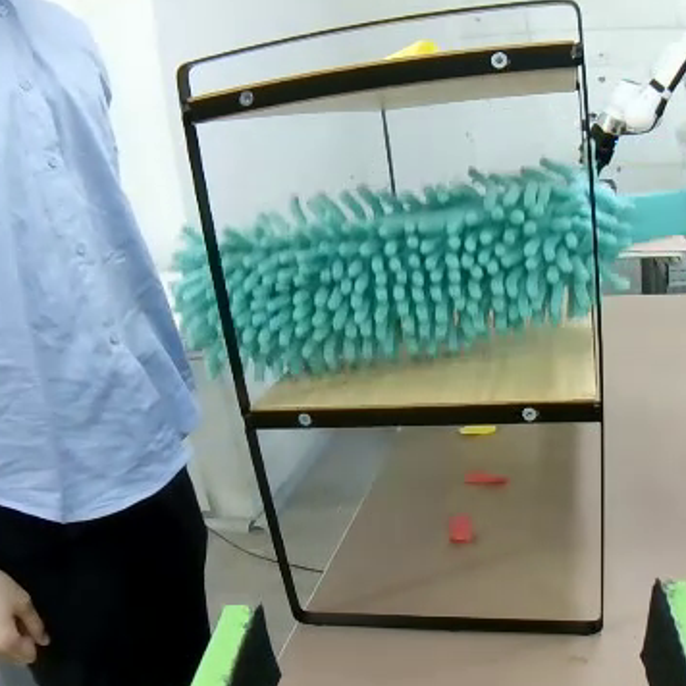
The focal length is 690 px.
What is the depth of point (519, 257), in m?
0.37
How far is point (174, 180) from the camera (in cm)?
183.3
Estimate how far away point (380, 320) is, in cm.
39.0
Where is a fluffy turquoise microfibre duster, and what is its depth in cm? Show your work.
Position in the image: (370, 278)
Edge pixels: (455, 186), (479, 341)
Apparent size = √((479 - 455)² + (341 - 186)²) = 157 px
Real size ≈ 8.9 cm
Depth = focal length · real size / apparent size = 690 · 8.9 / 157 = 39.1 cm
